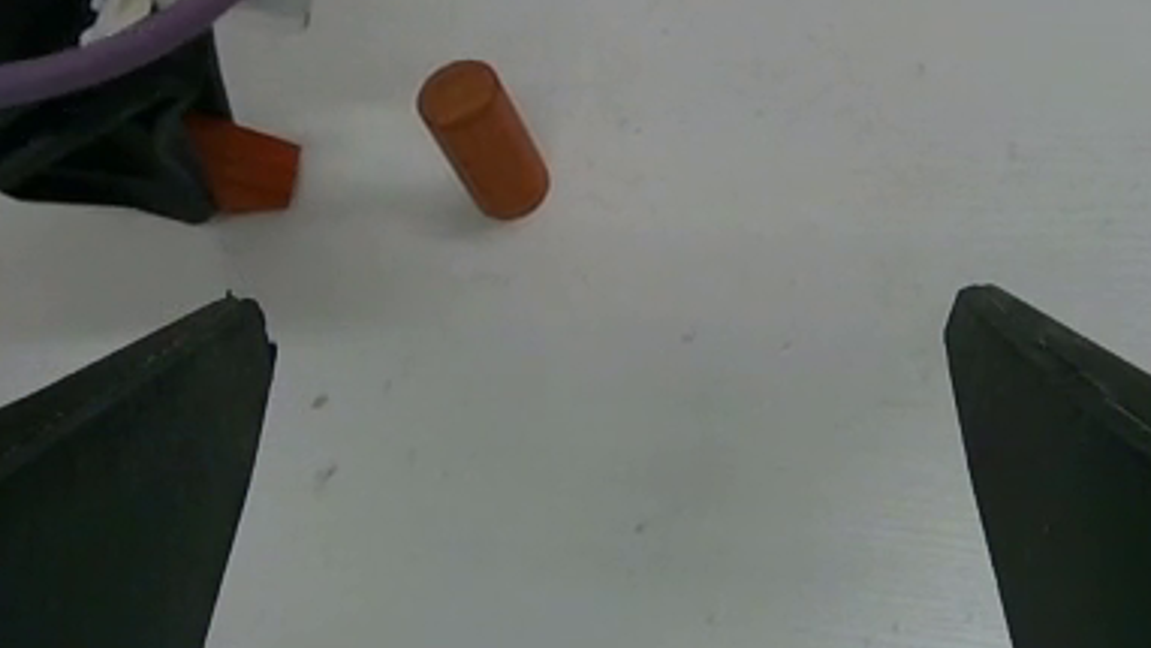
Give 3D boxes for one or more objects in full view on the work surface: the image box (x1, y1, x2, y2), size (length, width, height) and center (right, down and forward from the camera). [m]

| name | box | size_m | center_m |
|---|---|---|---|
| orange cylinder | [416, 60, 551, 220] | [0.028, 0.027, 0.059] | [-0.030, -0.060, 0.410] |

